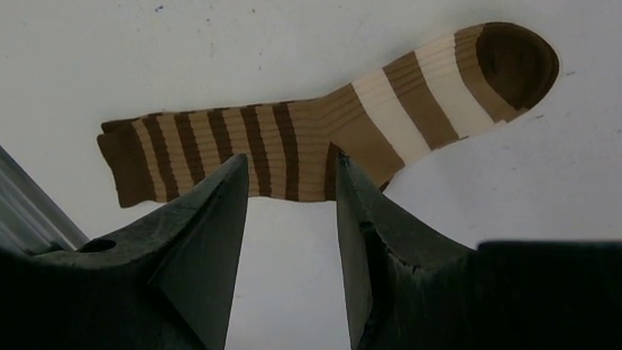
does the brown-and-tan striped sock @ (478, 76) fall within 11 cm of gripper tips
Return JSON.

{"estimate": false}

